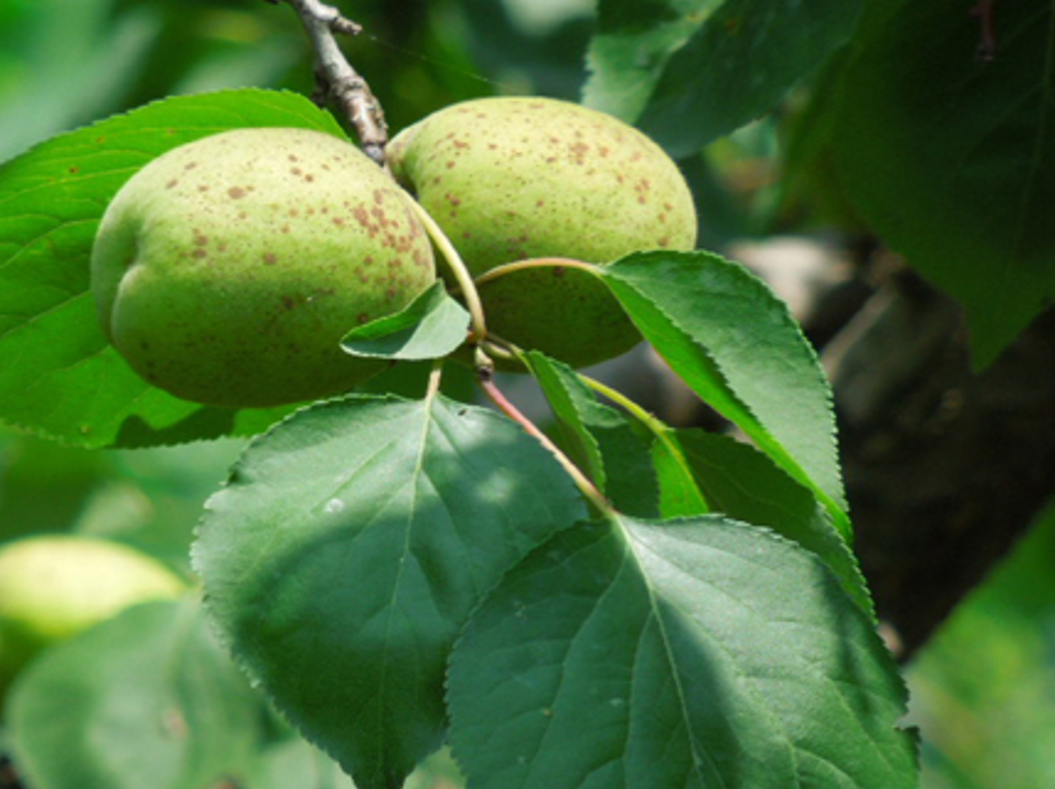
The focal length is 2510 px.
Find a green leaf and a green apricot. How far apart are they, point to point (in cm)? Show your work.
Green leaf: pixel (40, 288), depth ~ 36.0 cm
Green apricot: pixel (254, 266), depth ~ 32.2 cm
Offset across the image ~ 3.2 cm
Depth offset = 36.0 - 32.2 = 3.8 cm
Distance = sqrt(offset across the image**2 + depth offset**2) = sqrt(3.2**2 + 3.8**2) = 5.0 cm
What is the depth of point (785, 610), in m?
0.311
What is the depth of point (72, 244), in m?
0.360
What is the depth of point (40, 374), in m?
0.364
